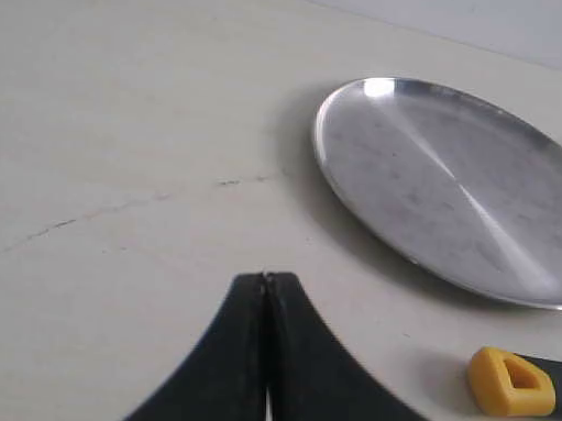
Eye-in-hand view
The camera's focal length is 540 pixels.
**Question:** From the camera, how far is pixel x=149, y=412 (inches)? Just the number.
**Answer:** 2.7

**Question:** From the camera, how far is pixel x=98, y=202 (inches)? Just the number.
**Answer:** 13.1

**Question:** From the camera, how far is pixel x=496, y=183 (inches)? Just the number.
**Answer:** 18.2

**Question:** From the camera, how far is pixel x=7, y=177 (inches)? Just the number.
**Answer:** 12.9

